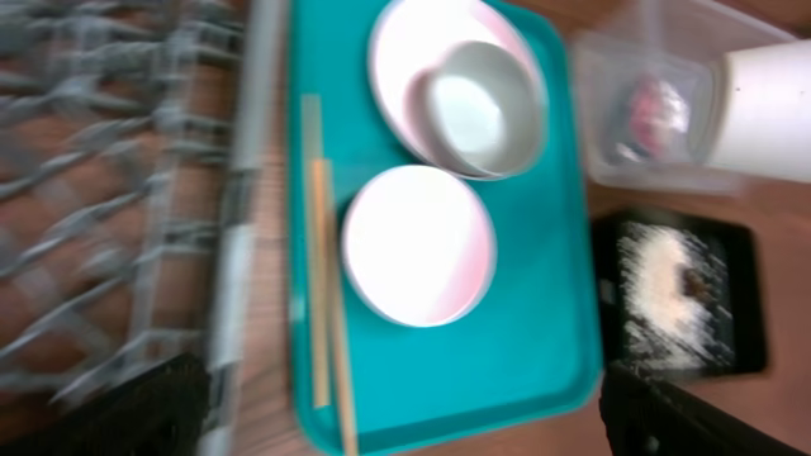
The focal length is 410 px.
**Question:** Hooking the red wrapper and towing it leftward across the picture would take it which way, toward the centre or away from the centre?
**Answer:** toward the centre

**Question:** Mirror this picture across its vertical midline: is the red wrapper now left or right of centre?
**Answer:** left

